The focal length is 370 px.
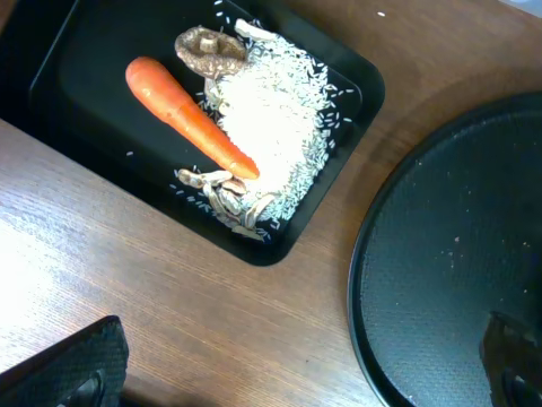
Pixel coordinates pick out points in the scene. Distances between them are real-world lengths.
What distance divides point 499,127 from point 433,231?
11.3 centimetres

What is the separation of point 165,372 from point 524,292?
36.0 cm

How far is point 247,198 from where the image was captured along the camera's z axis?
13.09 inches

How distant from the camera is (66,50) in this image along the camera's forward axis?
326mm

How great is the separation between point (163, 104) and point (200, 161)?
0.06m

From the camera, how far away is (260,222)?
0.34 metres

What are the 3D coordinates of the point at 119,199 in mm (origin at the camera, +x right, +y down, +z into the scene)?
(-135, -3, 343)

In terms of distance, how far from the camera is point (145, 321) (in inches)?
14.08

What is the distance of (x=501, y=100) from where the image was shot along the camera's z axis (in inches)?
12.15

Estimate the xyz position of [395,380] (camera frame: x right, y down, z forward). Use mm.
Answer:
(125, 176, 353)

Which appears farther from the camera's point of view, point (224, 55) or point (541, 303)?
point (541, 303)

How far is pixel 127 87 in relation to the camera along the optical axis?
1.075ft

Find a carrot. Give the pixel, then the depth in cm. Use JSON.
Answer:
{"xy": [189, 117], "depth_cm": 30.4}

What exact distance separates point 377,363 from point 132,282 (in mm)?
247

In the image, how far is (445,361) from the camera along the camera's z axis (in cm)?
34.8

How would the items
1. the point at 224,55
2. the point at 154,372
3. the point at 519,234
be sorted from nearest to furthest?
the point at 224,55
the point at 519,234
the point at 154,372

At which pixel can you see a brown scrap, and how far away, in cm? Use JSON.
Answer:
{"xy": [208, 48], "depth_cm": 29.8}

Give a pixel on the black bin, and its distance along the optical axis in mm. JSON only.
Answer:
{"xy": [12, 78], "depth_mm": 316}

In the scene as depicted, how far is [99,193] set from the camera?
343 millimetres

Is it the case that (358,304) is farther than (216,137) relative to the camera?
Yes
